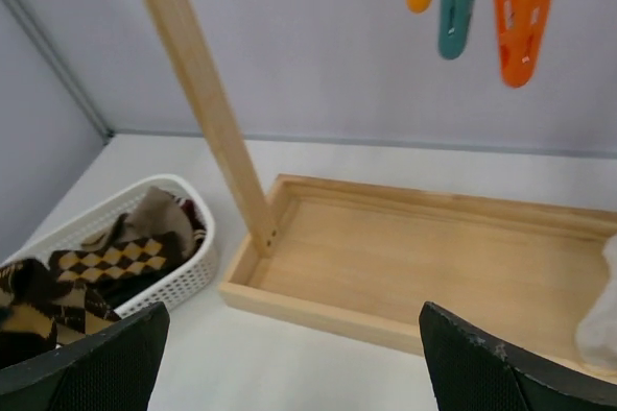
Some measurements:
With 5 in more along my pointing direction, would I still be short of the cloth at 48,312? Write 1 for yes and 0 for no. 0
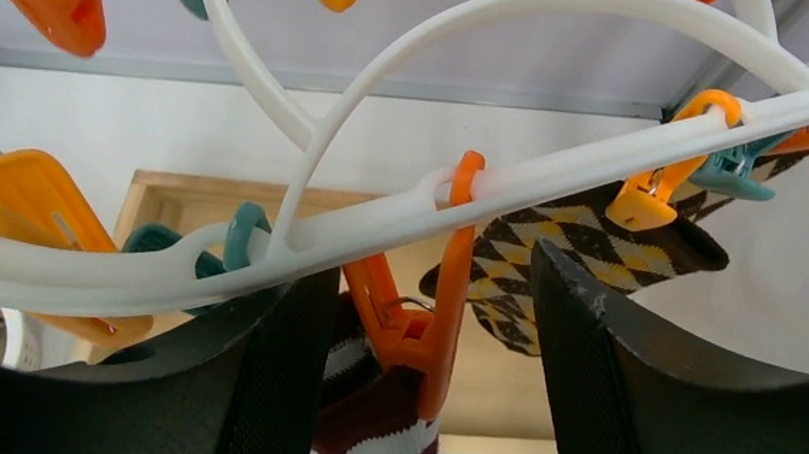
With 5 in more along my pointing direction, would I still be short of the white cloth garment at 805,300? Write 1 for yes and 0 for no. 0
